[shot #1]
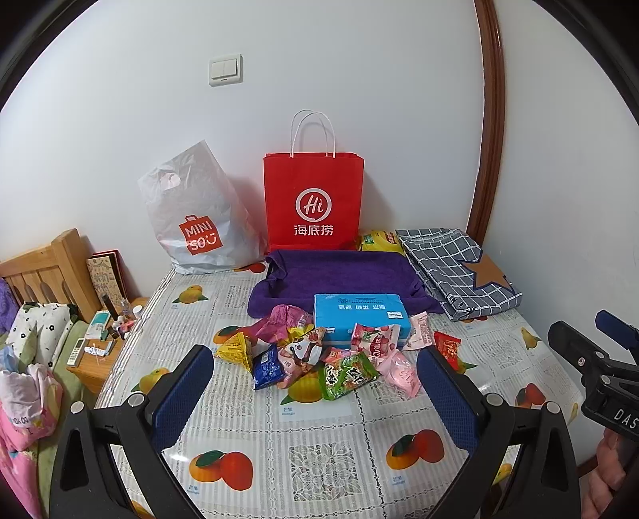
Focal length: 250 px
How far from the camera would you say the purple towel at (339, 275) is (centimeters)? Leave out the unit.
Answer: 57.7
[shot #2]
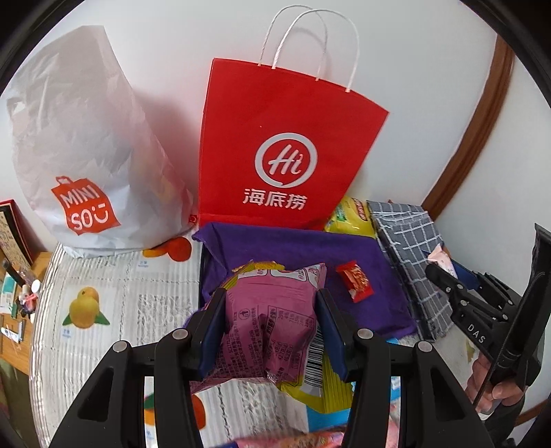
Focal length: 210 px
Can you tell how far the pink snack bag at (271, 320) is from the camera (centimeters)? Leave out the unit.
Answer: 9.2
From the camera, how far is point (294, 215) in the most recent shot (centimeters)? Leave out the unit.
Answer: 33.9
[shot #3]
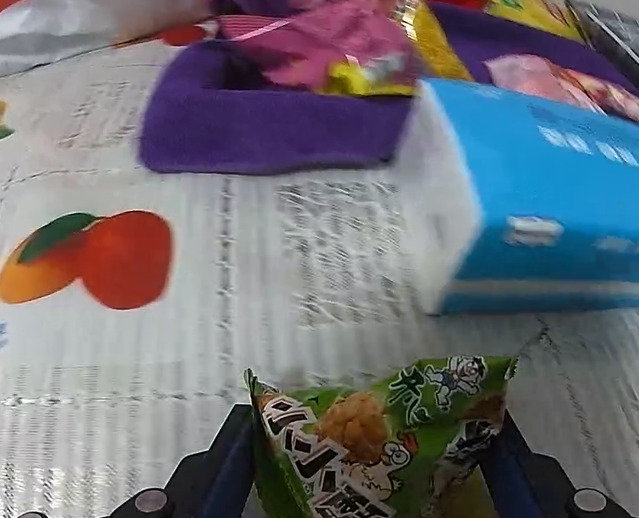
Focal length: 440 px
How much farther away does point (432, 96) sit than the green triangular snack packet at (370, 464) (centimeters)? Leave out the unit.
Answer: 7.3
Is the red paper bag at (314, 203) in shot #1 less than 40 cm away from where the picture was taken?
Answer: Nope
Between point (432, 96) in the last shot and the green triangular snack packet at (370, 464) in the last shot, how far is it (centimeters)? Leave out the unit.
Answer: 13.5
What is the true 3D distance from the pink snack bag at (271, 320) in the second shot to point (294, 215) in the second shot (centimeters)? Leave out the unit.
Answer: 26.1
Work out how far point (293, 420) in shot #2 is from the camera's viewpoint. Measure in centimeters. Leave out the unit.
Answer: 18.1
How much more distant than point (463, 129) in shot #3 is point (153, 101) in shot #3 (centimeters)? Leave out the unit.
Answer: 5.2
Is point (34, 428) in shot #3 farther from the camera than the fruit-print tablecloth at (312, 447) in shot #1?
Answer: Nope
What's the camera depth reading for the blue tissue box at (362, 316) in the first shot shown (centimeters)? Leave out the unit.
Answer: 37.9
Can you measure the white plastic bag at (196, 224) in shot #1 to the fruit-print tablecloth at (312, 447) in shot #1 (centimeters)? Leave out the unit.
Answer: 49.7
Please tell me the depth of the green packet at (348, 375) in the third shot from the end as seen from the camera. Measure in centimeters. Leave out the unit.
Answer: 30.7
